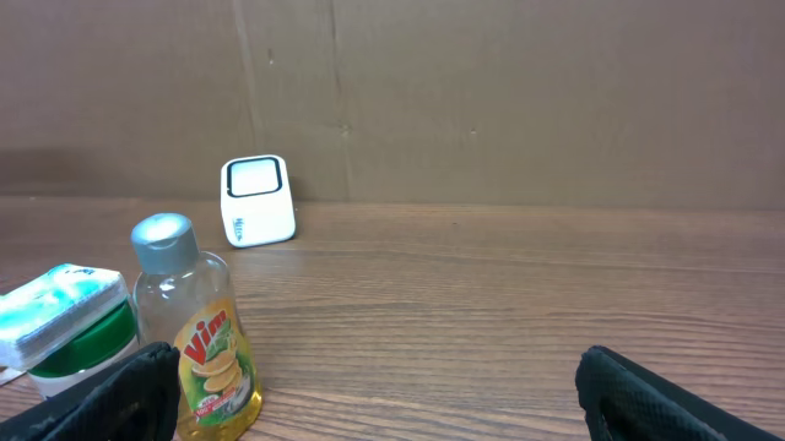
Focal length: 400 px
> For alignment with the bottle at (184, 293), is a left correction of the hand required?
yes
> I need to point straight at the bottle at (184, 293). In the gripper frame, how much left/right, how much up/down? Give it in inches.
left by 4.7in, then down by 2.5in
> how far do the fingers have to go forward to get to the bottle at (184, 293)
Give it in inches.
4.7in
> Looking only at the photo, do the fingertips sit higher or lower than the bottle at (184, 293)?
lower
